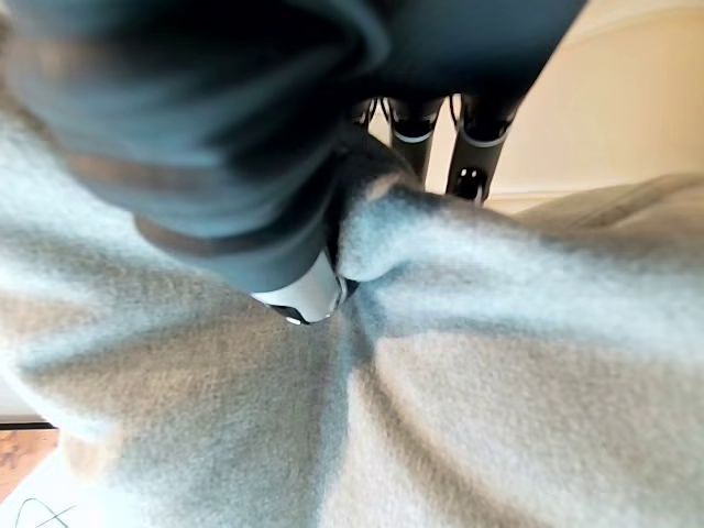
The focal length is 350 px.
distance camera to the spot at <655, 187>: 9.6 cm
the spot at <514, 252> ↔ the spot at <646, 345> distance: 3.8 cm
camera range to the spot at <303, 498>: 10.1 cm
